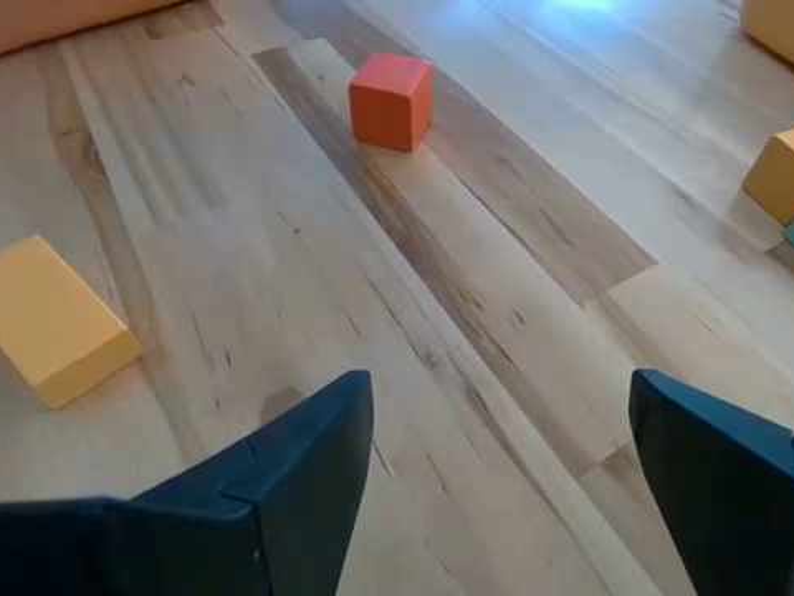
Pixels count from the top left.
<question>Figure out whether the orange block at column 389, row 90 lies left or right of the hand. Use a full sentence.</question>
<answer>Measured against the claw, the orange block at column 389, row 90 lies left.</answer>
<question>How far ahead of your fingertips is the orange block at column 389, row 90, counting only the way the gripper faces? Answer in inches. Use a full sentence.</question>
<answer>To be level with the orange block at column 389, row 90, the gripper must still advance 6 in.</answer>
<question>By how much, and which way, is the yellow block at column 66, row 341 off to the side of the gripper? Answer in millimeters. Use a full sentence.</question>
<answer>Compared with the fingertips, the yellow block at column 66, row 341 sits off to the side by 129 mm left.</answer>
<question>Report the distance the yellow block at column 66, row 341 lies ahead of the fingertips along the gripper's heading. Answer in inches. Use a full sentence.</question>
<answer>Ignoring sideways offset, the yellow block at column 66, row 341 is ahead of the fingertips along the approach axis by 2 in.</answer>
